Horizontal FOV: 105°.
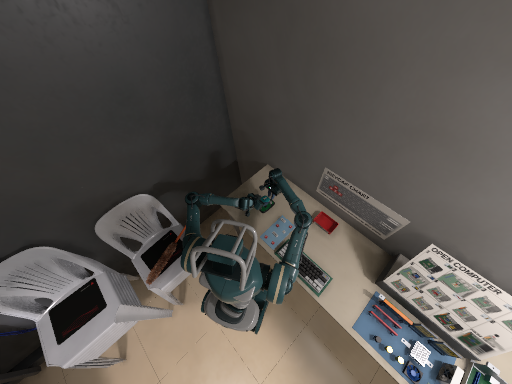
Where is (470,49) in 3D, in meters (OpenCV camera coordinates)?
(0.506, -0.336, 0.465)

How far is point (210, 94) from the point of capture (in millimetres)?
1299

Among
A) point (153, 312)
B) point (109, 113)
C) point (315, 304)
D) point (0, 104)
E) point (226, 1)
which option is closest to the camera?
point (0, 104)

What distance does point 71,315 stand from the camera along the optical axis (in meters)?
1.190

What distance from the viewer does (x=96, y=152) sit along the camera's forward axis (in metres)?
1.030

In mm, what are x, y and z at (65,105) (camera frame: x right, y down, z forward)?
(-810, -368, 839)

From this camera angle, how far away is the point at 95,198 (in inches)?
46.23

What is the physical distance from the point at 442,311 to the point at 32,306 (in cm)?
218.9

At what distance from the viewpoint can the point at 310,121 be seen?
37.80 inches

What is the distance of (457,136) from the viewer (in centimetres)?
58.2

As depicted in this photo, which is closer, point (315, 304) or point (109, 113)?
point (109, 113)

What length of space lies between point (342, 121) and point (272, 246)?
0.766 metres

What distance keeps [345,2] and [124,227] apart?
5.414 feet

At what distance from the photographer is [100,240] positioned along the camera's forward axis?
1.381 meters

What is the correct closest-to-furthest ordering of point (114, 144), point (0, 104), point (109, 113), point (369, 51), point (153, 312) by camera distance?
point (369, 51) < point (0, 104) < point (109, 113) < point (114, 144) < point (153, 312)

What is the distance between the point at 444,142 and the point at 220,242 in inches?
31.61

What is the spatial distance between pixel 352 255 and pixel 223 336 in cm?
127.3

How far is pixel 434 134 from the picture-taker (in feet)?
2.037

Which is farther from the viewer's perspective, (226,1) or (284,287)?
(226,1)

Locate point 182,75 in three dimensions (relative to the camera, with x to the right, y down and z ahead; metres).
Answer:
(-0.411, -0.651, 1.102)

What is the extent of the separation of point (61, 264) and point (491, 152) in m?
2.003

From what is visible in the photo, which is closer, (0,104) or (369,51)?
(369,51)

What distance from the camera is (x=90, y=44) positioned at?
2.570ft
